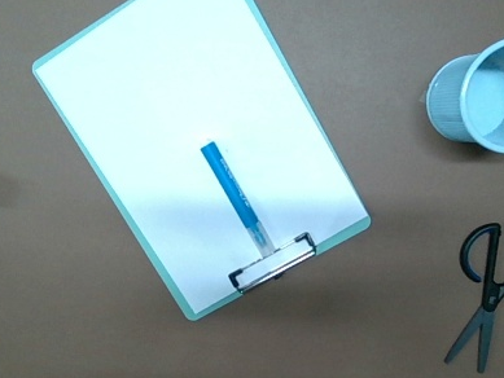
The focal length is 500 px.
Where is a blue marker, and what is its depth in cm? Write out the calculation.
Position in the image: (211, 152)
Edge pixels: (207, 145), (270, 254)
Apparent span = √((270 - 207)² + (254 - 145)²) = 126 px
True span ≈ 12.8 cm
Depth = focal length · true span / apparent span = 500 · 12.8 / 126 = 50.8 cm
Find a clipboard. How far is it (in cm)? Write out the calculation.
Position in the image: (182, 70)
Edge pixels: (125, 4), (280, 274)
Apparent span = √((280 - 125)² + (274 - 4)²) = 311 px
True span ≈ 30.7 cm
Depth = focal length · true span / apparent span = 500 · 30.7 / 311 = 49.4 cm
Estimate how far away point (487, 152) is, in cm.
49.6
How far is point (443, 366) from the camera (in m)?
0.545
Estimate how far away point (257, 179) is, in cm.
50.9
